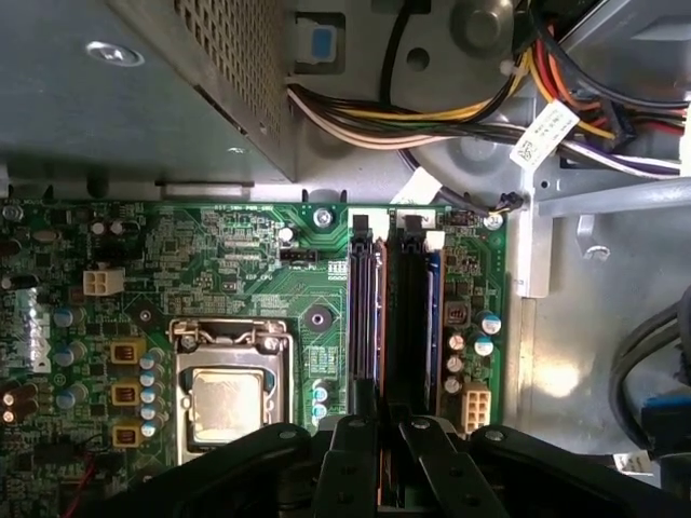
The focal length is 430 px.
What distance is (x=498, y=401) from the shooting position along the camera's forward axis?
0.189 metres

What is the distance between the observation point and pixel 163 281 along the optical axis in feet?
0.603

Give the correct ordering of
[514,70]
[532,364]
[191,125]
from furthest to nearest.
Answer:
[532,364] → [514,70] → [191,125]

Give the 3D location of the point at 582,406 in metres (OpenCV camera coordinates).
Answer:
(0.115, 0.069, 0.206)

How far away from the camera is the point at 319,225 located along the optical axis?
181mm

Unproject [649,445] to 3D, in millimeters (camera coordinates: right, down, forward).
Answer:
(135, 81, 187)

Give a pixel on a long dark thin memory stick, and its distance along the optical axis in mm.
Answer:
[377, 325], 160 mm

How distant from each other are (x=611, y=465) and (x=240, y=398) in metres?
0.161

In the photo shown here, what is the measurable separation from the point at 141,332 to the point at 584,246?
190 mm

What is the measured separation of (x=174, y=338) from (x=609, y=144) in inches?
7.61

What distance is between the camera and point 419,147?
0.618 feet

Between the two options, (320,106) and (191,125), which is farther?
(320,106)

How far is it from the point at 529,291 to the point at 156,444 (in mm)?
179

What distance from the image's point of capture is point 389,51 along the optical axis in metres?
0.184

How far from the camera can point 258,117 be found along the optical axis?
113 mm

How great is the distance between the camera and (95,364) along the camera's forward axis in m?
0.186

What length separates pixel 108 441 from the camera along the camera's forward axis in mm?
189

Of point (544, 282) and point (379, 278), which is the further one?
point (544, 282)
